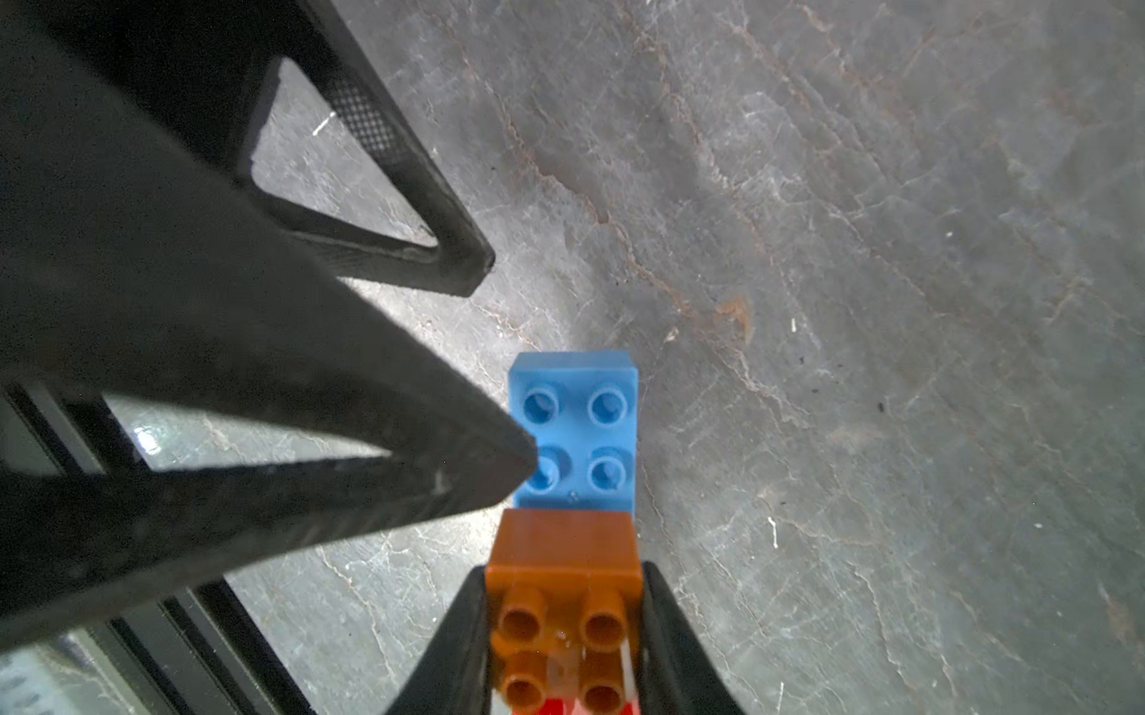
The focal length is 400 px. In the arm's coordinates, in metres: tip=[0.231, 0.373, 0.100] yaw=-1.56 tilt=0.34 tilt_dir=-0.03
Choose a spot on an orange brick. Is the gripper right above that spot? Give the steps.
Orange brick: pixel (563, 557)
Spot straight below the gripper: (563, 585)
Gap right in the picture ≈ 0.000 m
Gap up in the picture ≈ 0.013 m
Picture right, in the arm's axes = (cos(yaw), sin(yaw)) = (cos(-1.56), sin(-1.56)) = (0.011, -1.000)
Picture up, in the arm's axes = (-sin(yaw), cos(yaw)) = (1.000, 0.011)
Move = gap right · picture right + gap up · picture up = 0.000 · (0.011, -1.000) + 0.013 · (1.000, 0.011) = (0.013, 0.000) m
New position = tip + move = (0.231, 0.373) + (0.013, 0.000) = (0.244, 0.373) m
Distance to move = √(0.013² + 0.000²) = 0.013 m
Lined up (within 0.02 m)? 0.013 < 0.02, so yes
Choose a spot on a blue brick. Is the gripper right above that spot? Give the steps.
Blue brick: pixel (572, 422)
Spot straight below the gripper: (563, 585)
Gap right in the picture ≈ 0.002 m
Gap up in the picture ≈ 0.034 m
Picture right, in the arm's axes = (cos(yaw), sin(yaw)) = (cos(-1.56), sin(-1.56)) = (0.011, -1.000)
Picture up, in the arm's axes = (-sin(yaw), cos(yaw)) = (1.000, 0.011)
Move = gap right · picture right + gap up · picture up = 0.002 · (0.011, -1.000) + 0.034 · (1.000, 0.011) = (0.034, -0.002) m
New position = tip + move = (0.231, 0.373) + (0.034, -0.002) = (0.265, 0.371) m
Distance to move = √(0.034² + (-0.002)²) = 0.034 m
Lined up (within 0.02 m)? 0.034 ≥ 0.02, so no
